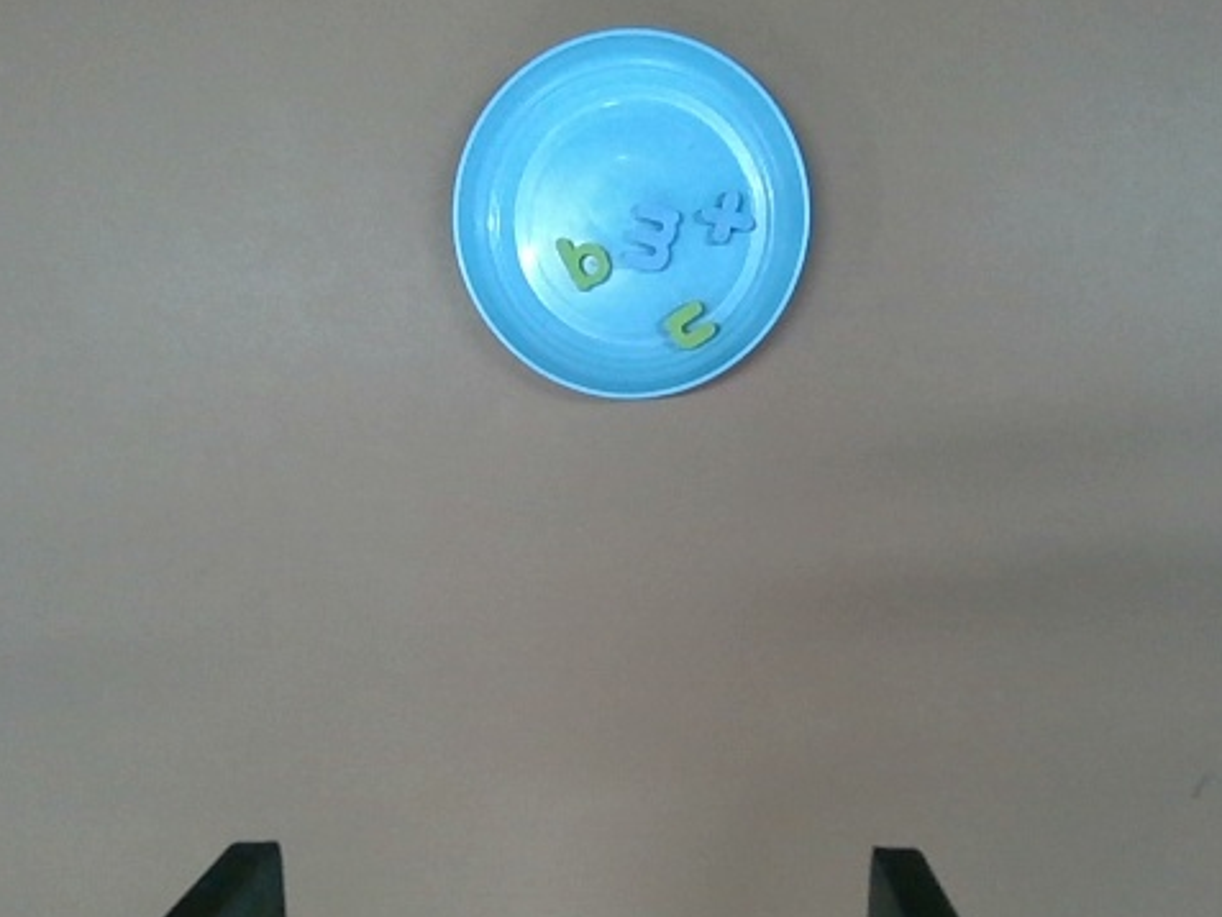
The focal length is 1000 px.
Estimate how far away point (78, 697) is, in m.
0.65
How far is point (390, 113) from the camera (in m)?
0.57
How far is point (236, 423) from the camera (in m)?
0.61
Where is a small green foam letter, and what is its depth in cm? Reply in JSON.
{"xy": [587, 262], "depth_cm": 57.6}
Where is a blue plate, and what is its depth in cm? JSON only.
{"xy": [634, 208], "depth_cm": 57.0}
